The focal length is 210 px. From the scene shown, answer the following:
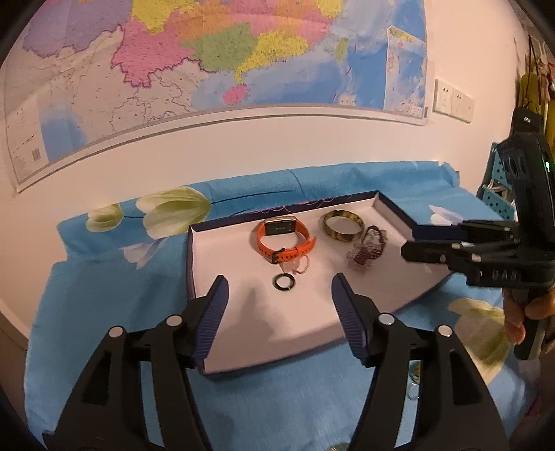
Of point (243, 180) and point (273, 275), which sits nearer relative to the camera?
point (273, 275)

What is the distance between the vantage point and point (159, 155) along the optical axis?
276 millimetres

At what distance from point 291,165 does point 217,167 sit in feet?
0.405

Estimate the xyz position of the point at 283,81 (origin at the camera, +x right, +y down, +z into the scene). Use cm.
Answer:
(0.7, -21.1, 26.7)

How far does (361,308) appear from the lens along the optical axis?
83 mm

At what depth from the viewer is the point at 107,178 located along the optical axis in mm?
259

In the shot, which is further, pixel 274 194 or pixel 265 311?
pixel 274 194

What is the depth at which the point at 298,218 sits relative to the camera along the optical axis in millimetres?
300

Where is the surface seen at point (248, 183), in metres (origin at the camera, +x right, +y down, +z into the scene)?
(-0.048, -0.063, 0.332)

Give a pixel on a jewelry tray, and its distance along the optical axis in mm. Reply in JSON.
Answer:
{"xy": [222, 257], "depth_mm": 251}

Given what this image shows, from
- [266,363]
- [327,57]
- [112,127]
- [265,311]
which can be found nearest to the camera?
[266,363]

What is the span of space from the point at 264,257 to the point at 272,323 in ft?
0.283

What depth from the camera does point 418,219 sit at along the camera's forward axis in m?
0.312

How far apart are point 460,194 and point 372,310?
1.753 ft

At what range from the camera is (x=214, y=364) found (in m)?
0.149

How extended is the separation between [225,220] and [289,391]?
0.210 meters

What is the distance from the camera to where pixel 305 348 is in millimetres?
139

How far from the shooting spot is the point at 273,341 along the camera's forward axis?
17.1cm
